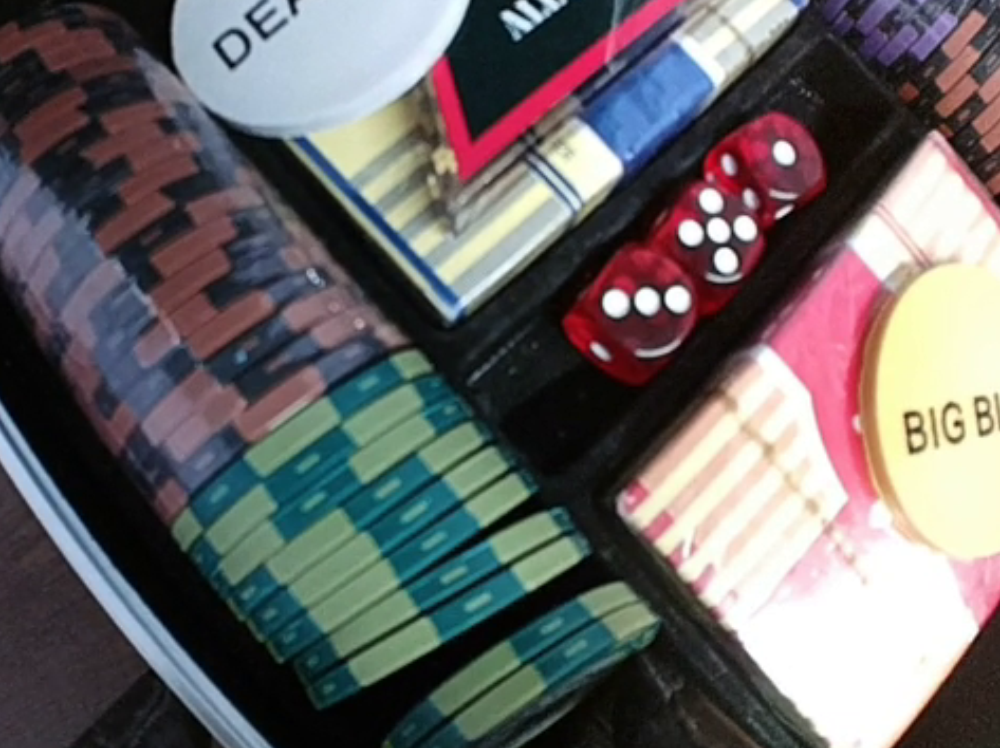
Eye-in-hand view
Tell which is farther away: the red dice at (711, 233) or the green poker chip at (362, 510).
The farther one is the red dice.
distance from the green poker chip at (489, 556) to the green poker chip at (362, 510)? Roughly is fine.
My estimate is 14 millimetres.
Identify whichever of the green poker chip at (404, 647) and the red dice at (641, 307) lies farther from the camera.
The red dice, by depth.
